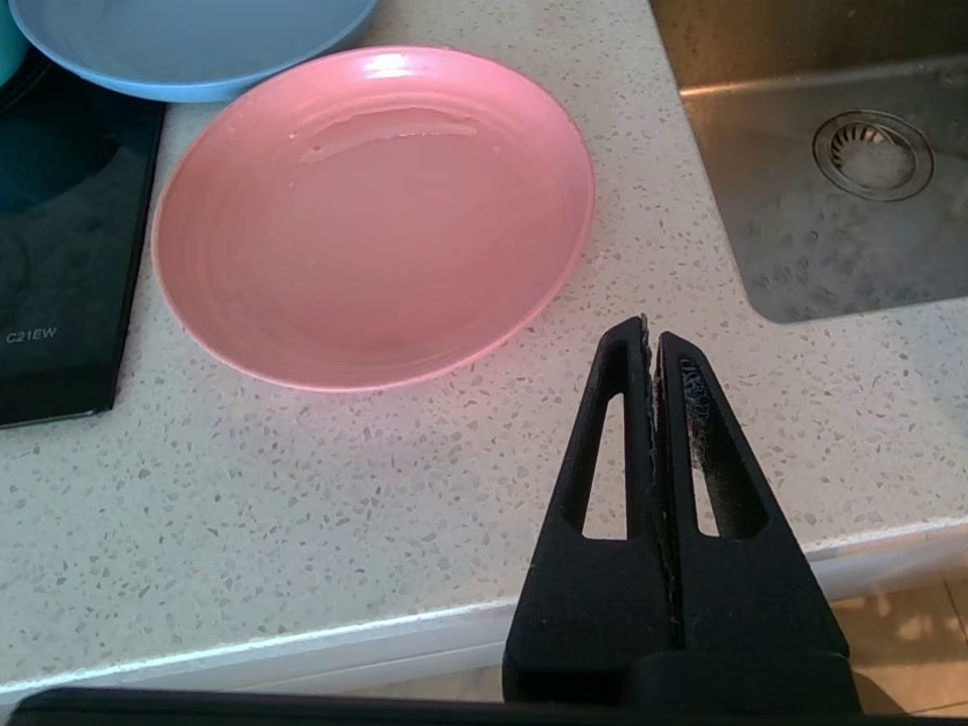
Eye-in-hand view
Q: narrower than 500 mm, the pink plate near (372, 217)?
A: yes
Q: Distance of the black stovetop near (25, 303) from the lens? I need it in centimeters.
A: 31
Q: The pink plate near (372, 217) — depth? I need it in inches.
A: 13
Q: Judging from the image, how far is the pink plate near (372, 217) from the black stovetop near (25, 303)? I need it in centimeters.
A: 16
